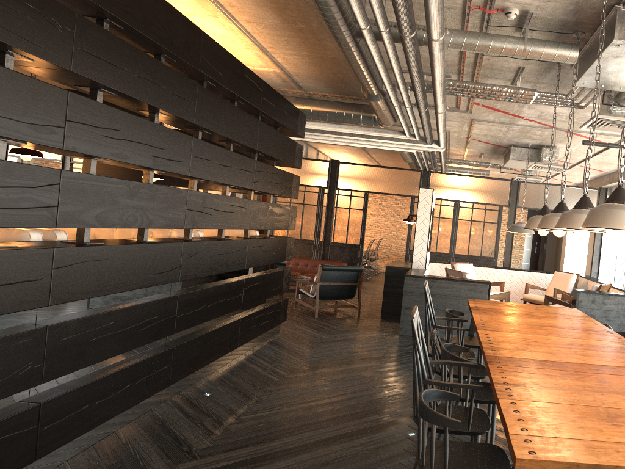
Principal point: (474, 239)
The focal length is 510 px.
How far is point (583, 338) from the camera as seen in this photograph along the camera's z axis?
146 inches

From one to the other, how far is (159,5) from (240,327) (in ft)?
9.70

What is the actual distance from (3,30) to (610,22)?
3.31 meters

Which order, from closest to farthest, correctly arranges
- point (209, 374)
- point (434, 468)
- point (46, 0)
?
point (434, 468)
point (46, 0)
point (209, 374)

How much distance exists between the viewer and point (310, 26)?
436 centimetres

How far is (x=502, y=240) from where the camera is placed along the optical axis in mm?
15952

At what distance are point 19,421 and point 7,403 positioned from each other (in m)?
0.10

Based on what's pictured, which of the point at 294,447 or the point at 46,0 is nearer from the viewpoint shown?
the point at 46,0

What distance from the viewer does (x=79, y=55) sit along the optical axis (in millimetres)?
2530

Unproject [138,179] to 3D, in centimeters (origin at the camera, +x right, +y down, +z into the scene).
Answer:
(-398, -72, 604)

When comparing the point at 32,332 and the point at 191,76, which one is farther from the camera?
the point at 191,76

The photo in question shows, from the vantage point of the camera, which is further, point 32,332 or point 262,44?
point 262,44

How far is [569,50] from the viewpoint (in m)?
3.80

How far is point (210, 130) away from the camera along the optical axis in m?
3.99

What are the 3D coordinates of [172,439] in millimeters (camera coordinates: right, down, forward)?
(-1881, 1254, 3178)

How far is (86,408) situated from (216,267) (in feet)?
5.36

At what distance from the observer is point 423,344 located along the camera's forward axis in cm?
290

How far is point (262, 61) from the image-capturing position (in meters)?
5.50

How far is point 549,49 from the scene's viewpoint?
12.4 ft

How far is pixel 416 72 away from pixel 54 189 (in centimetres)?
249

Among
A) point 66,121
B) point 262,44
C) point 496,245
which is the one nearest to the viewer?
point 66,121

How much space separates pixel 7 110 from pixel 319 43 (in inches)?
116

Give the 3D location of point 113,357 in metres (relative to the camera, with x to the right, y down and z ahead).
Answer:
(-2.21, 0.73, 3.12)
